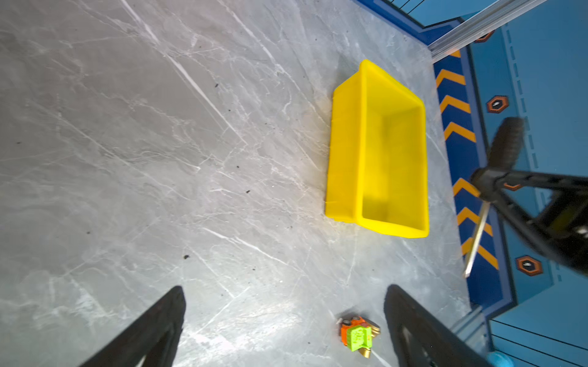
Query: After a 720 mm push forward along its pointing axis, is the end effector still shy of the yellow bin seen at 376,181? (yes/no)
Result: No
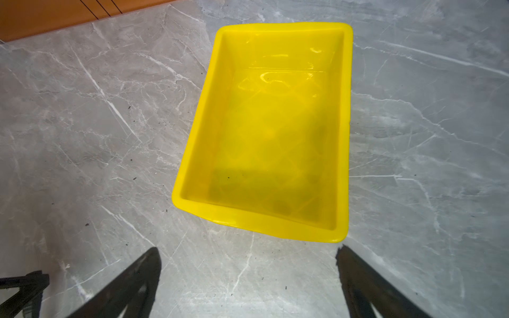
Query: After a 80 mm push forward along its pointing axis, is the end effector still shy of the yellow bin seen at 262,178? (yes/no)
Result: Yes
